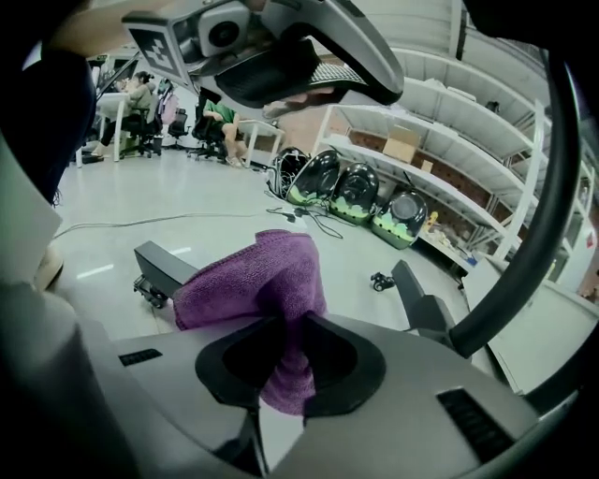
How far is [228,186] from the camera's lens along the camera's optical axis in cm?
83.8

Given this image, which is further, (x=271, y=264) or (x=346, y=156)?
(x=346, y=156)

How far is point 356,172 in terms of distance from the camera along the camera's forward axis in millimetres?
837

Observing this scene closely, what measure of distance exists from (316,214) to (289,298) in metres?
0.838

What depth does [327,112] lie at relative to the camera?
3.789 ft

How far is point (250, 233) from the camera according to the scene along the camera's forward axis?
1.474 feet

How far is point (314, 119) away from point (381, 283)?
260.2cm

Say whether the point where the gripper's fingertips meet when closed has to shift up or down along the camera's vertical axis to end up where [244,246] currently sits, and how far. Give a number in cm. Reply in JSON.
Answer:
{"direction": "up", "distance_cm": 3.6}

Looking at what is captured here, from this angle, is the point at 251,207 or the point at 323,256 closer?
the point at 323,256

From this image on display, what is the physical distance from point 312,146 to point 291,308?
2535 millimetres

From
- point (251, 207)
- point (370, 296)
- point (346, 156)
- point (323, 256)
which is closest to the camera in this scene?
point (370, 296)

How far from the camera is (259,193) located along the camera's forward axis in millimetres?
910

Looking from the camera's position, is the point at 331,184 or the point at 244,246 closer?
the point at 244,246

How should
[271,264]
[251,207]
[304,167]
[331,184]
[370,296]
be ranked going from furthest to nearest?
[331,184] > [304,167] > [251,207] > [370,296] > [271,264]

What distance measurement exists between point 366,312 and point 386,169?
1728mm

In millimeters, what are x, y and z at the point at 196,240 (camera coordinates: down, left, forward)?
(1, 266, 329)

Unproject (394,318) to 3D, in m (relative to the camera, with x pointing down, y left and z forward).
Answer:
(0.211, -0.264, 0.308)

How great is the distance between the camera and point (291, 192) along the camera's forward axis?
33.87 inches

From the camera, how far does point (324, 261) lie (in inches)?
17.81

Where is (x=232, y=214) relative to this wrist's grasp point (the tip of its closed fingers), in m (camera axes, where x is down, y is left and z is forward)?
(-0.154, 0.242, 0.412)

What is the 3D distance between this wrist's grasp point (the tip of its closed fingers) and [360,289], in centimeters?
34.9

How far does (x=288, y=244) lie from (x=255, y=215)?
51.7cm

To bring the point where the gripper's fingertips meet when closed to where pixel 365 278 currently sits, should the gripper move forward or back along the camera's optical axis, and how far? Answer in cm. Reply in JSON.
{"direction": "forward", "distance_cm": 33.6}

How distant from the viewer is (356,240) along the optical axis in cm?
72.6

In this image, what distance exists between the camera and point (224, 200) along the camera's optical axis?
0.615 meters

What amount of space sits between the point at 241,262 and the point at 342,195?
0.959m

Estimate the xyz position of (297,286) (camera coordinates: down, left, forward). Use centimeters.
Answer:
(3.2, 0.0, 9.6)
